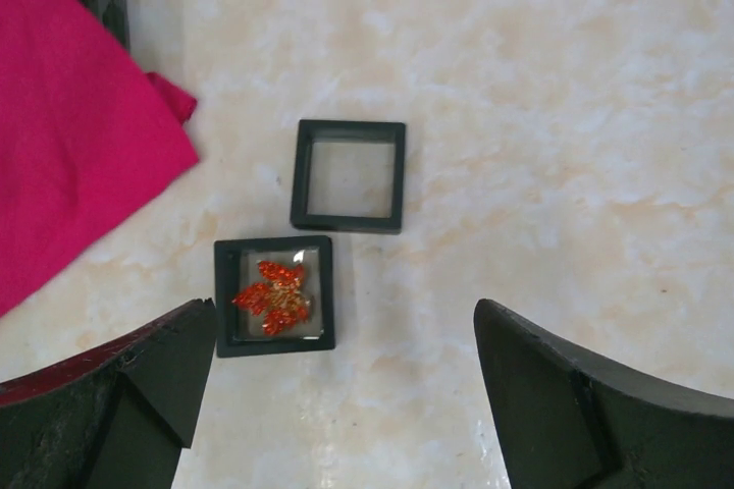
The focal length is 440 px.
**Question:** How far must the fingertips go to be at the small black square frame box at x=300, y=250 in centimetres? Format: JSON
**Answer:** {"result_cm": 13.7}

**Question:** Which way is the cloth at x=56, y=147 from the gripper, left or right? Format: JSON
**Answer:** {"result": "left"}

**Question:** Tell me how far into the scene the cloth sits, measured from the camera. Use centimetres. Format: JSON
**Answer:** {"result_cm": 29.0}

